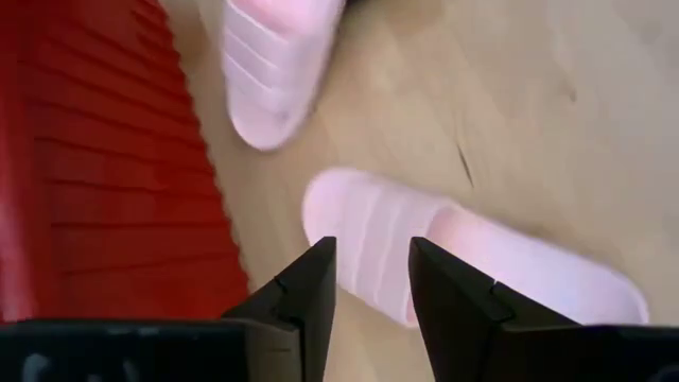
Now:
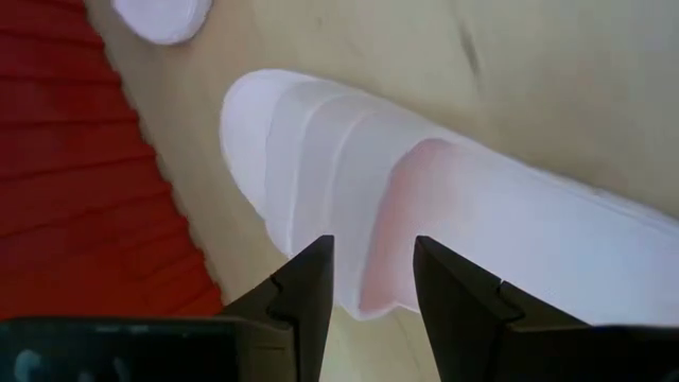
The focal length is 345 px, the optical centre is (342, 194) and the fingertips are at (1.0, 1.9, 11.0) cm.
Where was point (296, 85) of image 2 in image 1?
[362, 176]
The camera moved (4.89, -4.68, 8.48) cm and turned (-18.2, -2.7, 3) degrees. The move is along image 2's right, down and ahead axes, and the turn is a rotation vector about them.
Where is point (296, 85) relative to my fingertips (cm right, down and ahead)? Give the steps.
Same point in image 1: (362, 176)
Lens distortion: small
Without the rotation = (362, 176) rotated by (18.2, 2.7, -3) degrees = (376, 58)
Shift in x = 376 - 296 = 80 px
Pixels from centre = 376 - 342 = 34 px
Depth = (focal length * move right - pixels from centre * move ahead) / shift = (345 * 4.89 - 34 * 8.48) / 80 = (1687.05 - 288.32) / 80 = 1398.73 / 80 = 17.5 cm
Right of the camera = (x - centre x) * depth / focal length = (296 - 342) * 17.5 / 345 = -2.3 cm
Down from the camera = (y - centre y) * depth / focal length = (85 - 194) * 17.5 / 345 = -5.5 cm
From the fingertips = (right, down, depth) - fingertips = (-2.3, -5.5, 17.5) - (1.0, 1.9, 11.0) = (-3.3, -7.4, 6.5) cm
Between the fingers? no
